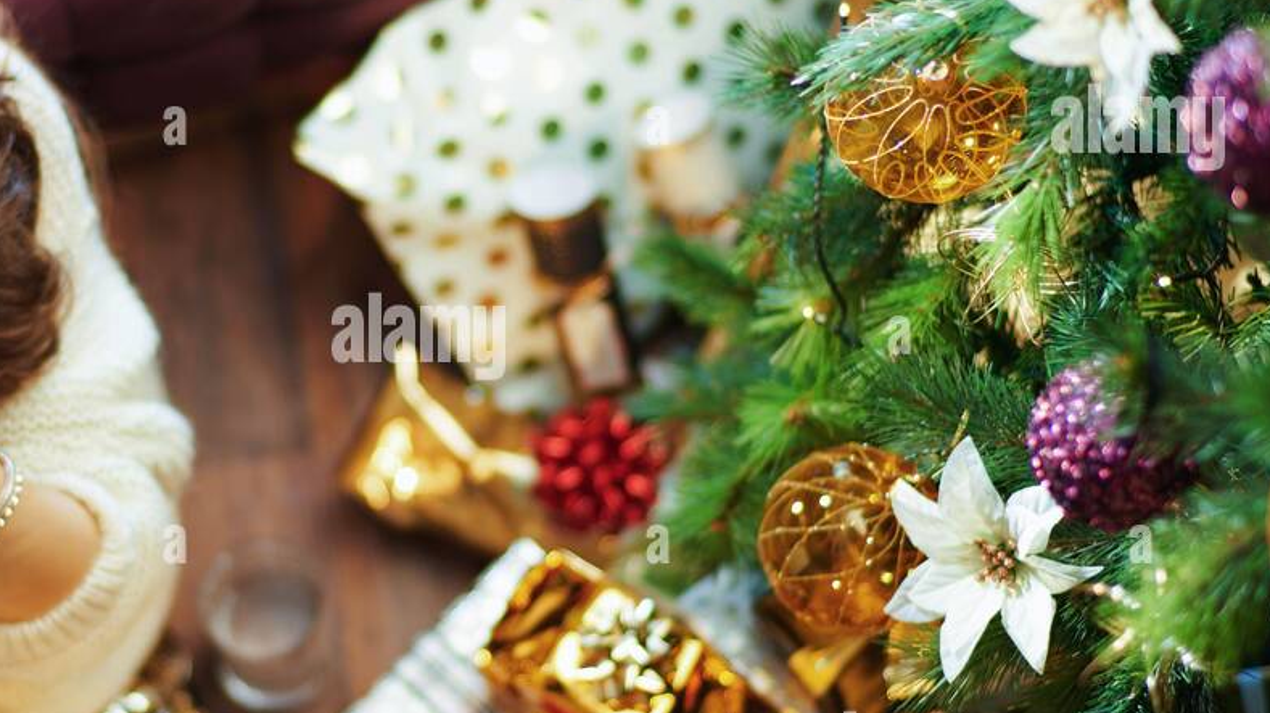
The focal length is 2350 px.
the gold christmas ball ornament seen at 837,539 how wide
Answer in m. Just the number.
0.08
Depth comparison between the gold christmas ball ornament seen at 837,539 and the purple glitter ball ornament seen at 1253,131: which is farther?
gold christmas ball ornament
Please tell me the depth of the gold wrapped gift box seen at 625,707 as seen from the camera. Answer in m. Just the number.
1.41
